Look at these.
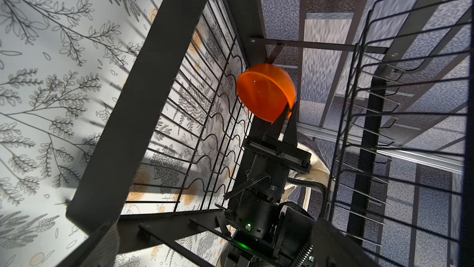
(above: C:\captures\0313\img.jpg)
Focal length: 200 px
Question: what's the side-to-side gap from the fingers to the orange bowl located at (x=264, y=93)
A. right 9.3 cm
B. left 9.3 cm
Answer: A. right 9.3 cm

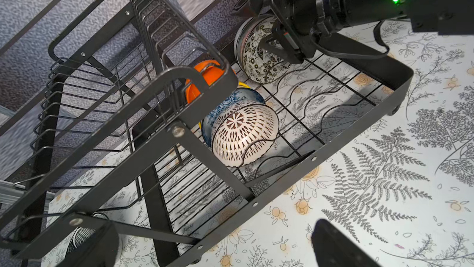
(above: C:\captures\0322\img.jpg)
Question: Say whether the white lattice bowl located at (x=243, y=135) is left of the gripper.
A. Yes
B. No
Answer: B. No

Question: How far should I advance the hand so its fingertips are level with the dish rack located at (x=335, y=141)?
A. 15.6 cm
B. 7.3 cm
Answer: A. 15.6 cm

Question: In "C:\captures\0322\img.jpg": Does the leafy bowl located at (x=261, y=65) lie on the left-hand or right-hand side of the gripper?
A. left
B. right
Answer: B. right

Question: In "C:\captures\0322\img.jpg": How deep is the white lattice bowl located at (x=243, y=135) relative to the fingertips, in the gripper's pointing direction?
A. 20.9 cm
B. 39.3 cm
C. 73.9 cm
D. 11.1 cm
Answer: A. 20.9 cm

